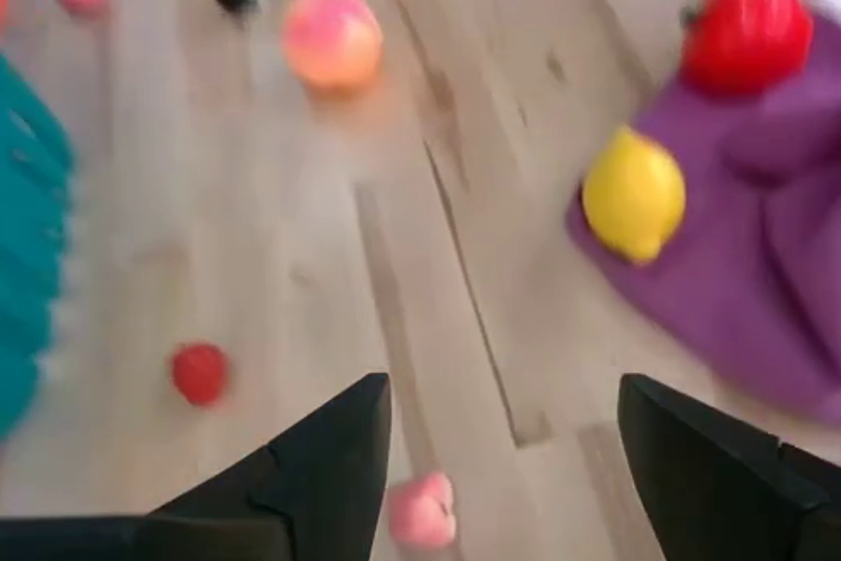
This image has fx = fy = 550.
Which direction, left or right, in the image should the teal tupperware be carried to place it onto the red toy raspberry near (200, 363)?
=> Right
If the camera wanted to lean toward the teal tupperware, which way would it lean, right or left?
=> Left
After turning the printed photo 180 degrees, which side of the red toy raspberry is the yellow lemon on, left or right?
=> Left
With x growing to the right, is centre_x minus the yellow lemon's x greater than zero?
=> No
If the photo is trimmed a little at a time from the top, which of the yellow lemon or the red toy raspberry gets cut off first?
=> The yellow lemon
